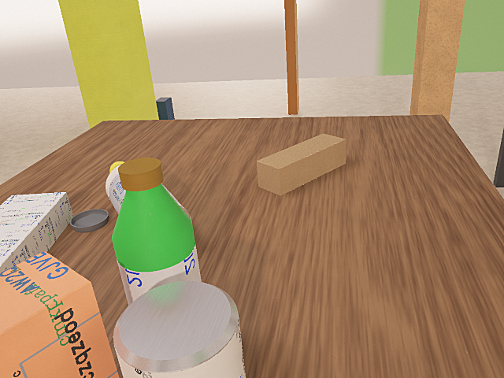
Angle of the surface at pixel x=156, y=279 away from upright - 0 degrees
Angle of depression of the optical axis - 26 degrees
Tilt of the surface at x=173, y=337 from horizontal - 0 degrees
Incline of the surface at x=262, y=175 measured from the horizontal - 90 degrees
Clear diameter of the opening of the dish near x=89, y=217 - 48 mm
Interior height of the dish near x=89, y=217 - 7 mm
